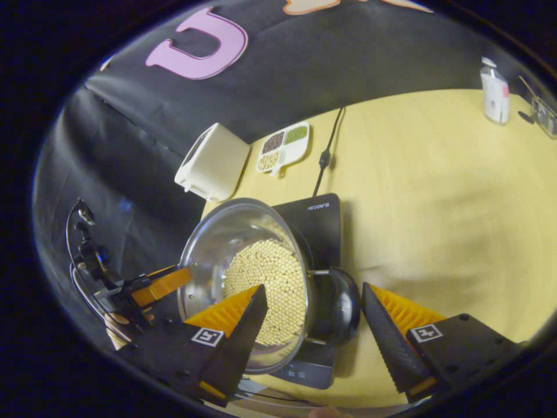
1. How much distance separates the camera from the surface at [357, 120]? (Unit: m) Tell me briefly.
Roughly 0.370 m from the viewpoint.
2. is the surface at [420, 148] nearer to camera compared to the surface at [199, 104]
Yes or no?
yes
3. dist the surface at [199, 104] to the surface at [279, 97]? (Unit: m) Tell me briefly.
Roughly 0.249 m.
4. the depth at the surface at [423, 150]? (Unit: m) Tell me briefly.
Roughly 0.238 m from the viewpoint.
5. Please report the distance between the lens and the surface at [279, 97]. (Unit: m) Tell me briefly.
Looks like 0.411 m.
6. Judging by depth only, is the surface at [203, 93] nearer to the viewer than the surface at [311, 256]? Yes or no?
no
